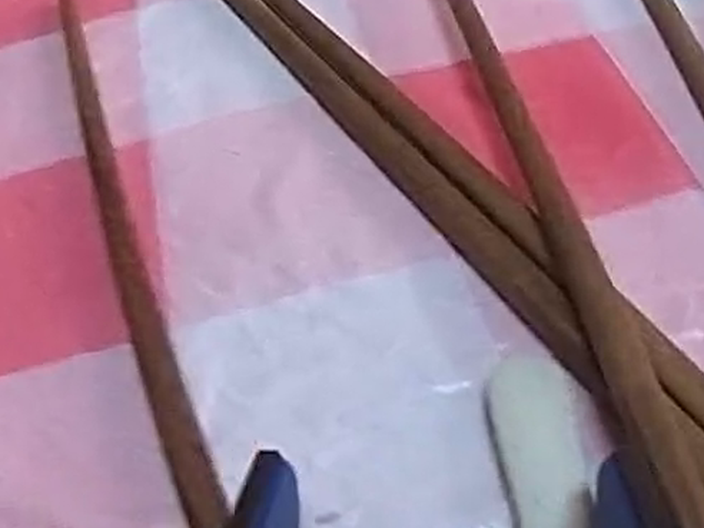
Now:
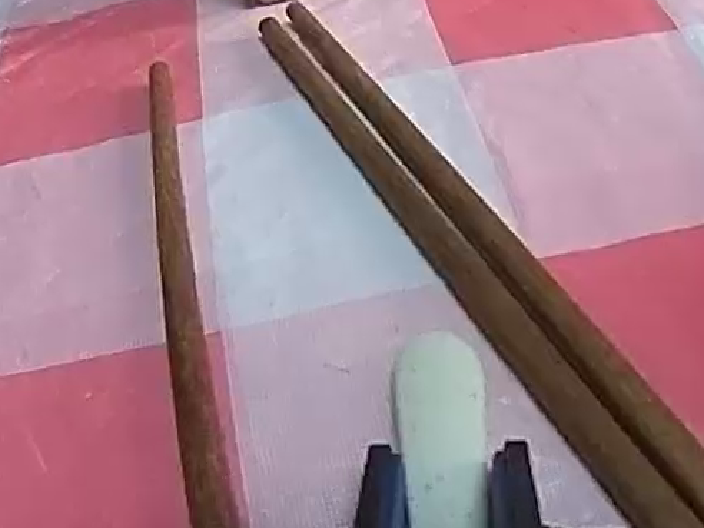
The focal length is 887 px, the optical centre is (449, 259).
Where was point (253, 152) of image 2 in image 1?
[175, 28]
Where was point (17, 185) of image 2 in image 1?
out of view
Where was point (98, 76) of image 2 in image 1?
out of view
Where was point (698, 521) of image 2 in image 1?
[497, 231]
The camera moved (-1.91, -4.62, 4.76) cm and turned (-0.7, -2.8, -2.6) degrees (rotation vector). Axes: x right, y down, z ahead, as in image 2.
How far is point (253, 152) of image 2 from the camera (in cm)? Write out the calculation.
Match in image 1: (175, 28)
Lens distortion: too large to triangulate
Estimated depth ≈ 18.0 cm
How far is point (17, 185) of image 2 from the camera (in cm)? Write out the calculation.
Match in image 1: out of view, so can't triangulate
Estimated depth ≈ 17.8 cm
